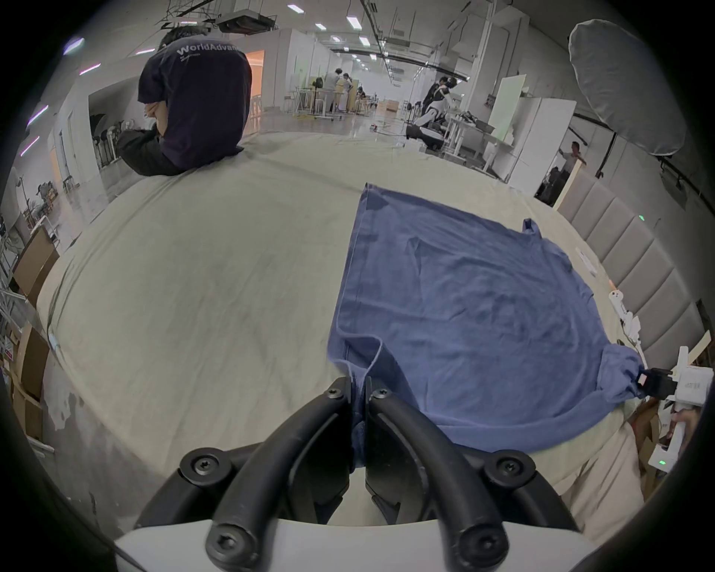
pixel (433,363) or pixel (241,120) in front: pixel (433,363)
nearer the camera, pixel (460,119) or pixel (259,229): pixel (259,229)
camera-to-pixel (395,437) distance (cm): 6.3
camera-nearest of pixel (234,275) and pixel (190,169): pixel (234,275)
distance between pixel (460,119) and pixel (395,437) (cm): 452.8
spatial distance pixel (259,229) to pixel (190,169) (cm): 50.0
